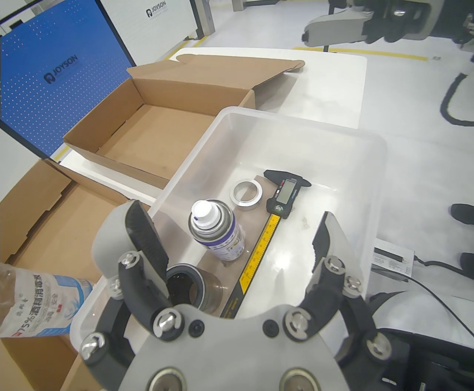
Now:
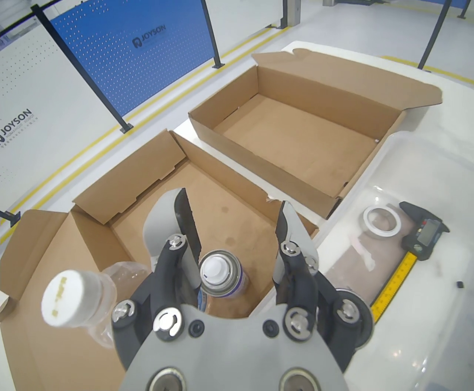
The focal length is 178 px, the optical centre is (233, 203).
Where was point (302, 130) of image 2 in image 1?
[183, 129]
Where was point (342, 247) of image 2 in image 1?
hidden
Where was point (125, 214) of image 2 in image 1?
[19, 254]
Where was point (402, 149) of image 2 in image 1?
[237, 123]
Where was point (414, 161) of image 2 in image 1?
[253, 130]
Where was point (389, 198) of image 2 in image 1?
[257, 170]
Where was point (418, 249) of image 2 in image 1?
[280, 208]
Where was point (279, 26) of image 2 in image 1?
[196, 37]
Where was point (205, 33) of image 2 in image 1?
[122, 55]
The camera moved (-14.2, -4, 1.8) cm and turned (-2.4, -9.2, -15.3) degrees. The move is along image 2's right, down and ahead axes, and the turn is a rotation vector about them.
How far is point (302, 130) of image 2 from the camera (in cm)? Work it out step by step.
In image 1: (183, 129)
Lens distortion: small
Corrected for the turn = (183, 129) rotated by (2.4, 9.2, 15.3) degrees = (234, 115)
Parallax in x = 234 - 302 = -68 px
Pixels from centre = 234 - 233 = 1 px
Depth = (focal length · move right - pixels from centre · move ahead) / parallax = (178 · (-14.2) - 1 · 1.8) / (-68) = (-2527.6 - 1.8) / (-68) = -2529.4 / (-68) = 37.2 cm
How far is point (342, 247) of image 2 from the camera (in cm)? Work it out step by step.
In image 1: hidden, so can't triangulate
Estimated depth ≈ 24.4 cm
